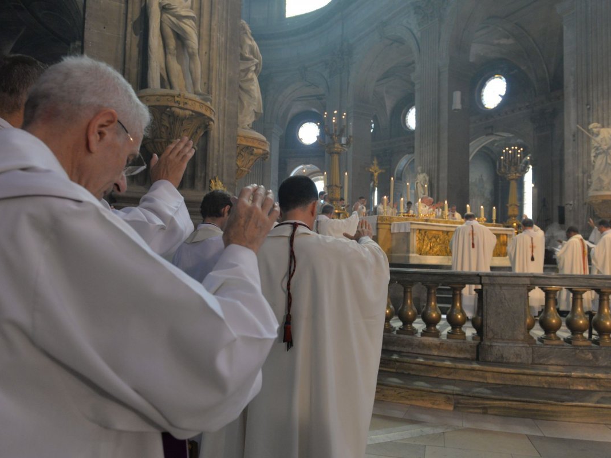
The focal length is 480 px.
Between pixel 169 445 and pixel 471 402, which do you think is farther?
pixel 471 402

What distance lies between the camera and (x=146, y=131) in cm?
155

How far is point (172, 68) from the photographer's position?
20.1ft

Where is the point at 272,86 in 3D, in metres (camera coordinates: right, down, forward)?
(-1.94, -8.48, 28.43)

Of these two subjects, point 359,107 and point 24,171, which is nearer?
point 24,171

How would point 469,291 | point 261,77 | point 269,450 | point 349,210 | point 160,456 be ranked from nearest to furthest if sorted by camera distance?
point 160,456, point 269,450, point 469,291, point 349,210, point 261,77

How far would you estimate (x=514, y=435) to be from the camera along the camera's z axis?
136 inches

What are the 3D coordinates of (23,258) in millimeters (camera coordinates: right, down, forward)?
(-433, 45, 742)

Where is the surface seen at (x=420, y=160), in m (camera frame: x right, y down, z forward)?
(4.51, -2.72, 18.68)

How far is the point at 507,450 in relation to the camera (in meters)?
3.16

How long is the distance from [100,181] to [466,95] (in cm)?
1900

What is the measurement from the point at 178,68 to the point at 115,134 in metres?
5.59

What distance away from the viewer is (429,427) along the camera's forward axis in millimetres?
3631

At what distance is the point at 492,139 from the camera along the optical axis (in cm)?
2868

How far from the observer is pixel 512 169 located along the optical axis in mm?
16508

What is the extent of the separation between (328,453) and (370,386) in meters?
0.40

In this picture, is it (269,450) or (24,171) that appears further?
(269,450)

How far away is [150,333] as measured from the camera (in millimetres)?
771

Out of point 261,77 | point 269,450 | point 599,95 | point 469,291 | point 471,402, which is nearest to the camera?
point 269,450

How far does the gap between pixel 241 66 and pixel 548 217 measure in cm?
2050

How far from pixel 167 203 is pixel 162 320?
110 cm

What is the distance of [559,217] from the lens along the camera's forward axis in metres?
19.1

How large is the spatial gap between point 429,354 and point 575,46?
14429mm
